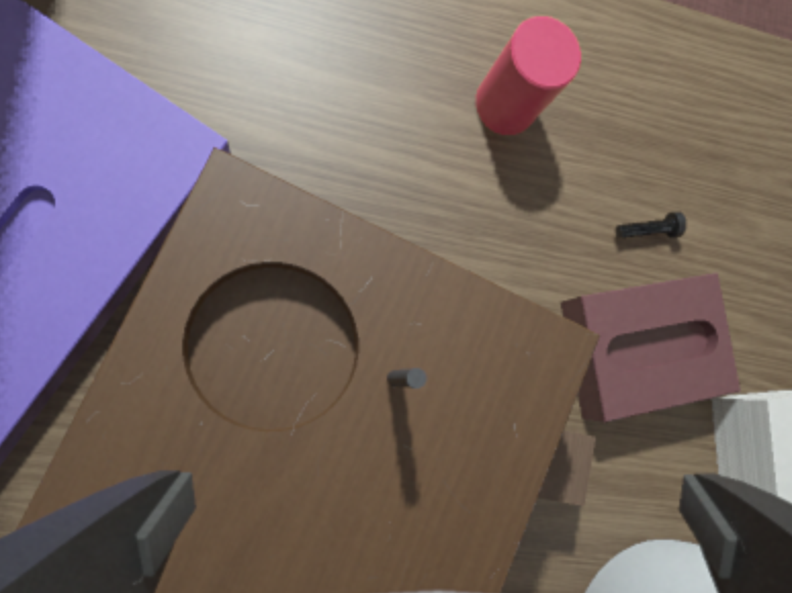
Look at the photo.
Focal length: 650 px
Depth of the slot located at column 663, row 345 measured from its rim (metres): 0.007
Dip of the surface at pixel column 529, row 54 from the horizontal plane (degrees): 0
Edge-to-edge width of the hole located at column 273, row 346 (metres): 0.045
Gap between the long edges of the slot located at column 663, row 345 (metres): 0.015
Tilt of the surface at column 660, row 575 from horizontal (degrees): 88
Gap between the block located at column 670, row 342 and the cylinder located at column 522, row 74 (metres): 0.073
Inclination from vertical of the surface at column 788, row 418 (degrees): 90
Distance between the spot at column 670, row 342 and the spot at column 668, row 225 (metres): 0.051
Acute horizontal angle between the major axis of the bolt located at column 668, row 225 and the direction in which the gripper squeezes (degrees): 10
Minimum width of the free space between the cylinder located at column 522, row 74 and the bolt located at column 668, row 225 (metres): 0.056
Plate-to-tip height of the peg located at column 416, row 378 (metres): 0.031
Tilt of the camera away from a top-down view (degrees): 12
